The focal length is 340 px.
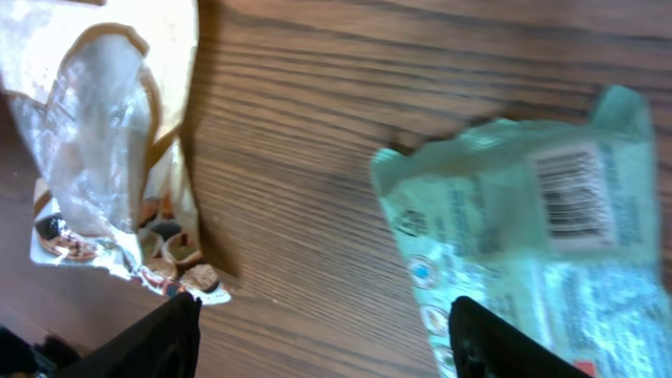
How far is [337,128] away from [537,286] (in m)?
0.09

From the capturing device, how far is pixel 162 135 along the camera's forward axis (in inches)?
6.26

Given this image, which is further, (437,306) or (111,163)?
(111,163)

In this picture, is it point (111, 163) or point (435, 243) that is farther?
point (111, 163)

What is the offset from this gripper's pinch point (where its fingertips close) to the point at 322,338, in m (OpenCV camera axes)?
(-0.005, 0.051, 0.098)

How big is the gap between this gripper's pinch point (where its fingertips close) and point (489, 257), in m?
0.05

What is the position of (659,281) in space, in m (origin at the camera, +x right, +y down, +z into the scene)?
(0.089, 0.026, 0.092)

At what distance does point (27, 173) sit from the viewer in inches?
11.03

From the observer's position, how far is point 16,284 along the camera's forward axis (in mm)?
394

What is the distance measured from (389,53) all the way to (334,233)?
0.273 feet

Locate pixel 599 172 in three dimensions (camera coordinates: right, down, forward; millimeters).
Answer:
(71, -4, 90)

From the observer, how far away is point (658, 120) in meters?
0.10

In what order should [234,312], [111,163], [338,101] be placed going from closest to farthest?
[338,101] → [111,163] → [234,312]

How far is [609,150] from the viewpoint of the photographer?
8.8cm

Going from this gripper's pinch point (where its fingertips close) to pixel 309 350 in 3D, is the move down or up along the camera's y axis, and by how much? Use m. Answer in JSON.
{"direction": "down", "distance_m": 0.062}

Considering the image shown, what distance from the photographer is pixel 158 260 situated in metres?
0.18

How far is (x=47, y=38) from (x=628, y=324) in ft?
0.85

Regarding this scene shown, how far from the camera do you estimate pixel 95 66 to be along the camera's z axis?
161 mm

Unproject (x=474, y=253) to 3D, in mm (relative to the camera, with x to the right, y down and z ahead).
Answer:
(45, 21, 108)

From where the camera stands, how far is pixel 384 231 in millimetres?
150

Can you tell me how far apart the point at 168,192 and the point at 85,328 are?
27.7 centimetres

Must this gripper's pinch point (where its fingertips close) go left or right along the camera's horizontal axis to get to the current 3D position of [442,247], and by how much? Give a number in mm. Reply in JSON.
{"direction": "right", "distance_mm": 37}

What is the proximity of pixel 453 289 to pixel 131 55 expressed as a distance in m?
0.16

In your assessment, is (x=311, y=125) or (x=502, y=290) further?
(x=311, y=125)

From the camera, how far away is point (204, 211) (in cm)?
19.9

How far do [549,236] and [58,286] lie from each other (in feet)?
1.39

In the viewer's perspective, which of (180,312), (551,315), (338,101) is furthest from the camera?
(338,101)
